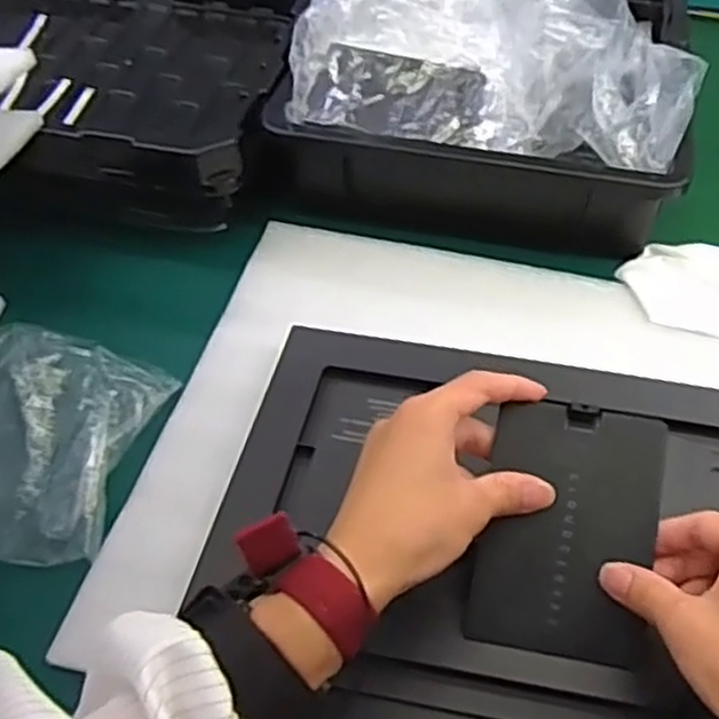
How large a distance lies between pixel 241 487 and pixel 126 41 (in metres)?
0.417

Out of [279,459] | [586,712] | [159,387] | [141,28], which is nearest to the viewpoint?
[586,712]

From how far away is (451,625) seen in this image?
37.7cm

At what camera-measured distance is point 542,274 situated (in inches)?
21.92

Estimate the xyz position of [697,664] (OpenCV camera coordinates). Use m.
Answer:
(0.133, 0.120, 0.305)

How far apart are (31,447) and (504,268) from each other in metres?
0.317

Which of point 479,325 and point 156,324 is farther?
point 156,324

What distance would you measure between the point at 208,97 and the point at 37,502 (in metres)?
0.326

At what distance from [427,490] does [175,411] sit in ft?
0.690

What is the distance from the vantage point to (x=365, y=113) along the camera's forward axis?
0.573 metres

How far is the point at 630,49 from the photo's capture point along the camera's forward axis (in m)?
0.600

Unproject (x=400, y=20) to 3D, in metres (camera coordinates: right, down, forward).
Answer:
(0.030, -0.244, 0.595)

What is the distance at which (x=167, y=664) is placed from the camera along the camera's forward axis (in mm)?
278

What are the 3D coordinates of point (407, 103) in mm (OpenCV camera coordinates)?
(34, -177, 571)

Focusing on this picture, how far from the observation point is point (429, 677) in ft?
1.218

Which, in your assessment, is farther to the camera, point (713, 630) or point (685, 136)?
point (685, 136)

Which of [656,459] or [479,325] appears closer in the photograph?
[656,459]

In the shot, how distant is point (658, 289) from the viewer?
53.8cm

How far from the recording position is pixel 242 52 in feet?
2.214

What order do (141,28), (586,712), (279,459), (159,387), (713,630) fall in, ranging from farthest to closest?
(141,28), (159,387), (279,459), (586,712), (713,630)

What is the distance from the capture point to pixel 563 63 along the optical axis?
630mm

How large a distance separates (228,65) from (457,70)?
0.628ft

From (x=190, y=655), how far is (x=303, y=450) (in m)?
0.180
